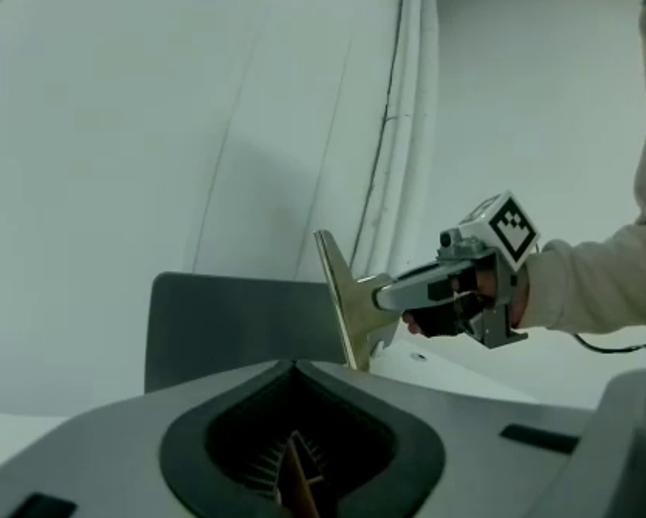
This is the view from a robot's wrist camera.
Of the two, point (x=367, y=93) and point (x=436, y=231), which is closest to the camera?

Of point (x=367, y=93) and point (x=436, y=231), the one in front from the camera's view is point (x=367, y=93).

please estimate depth for point (x=440, y=177)
[cm]

Measured from the camera, point (x=440, y=177) is 94.5 centimetres away.

am i right that point (x=422, y=104) is further from camera than point (x=374, y=261)
Write 1 for yes and 0 for no.

1

how far away is point (x=402, y=338) from the camera in this shot
[cm]

The distance from the camera to point (x=402, y=338) is 99.4 centimetres.

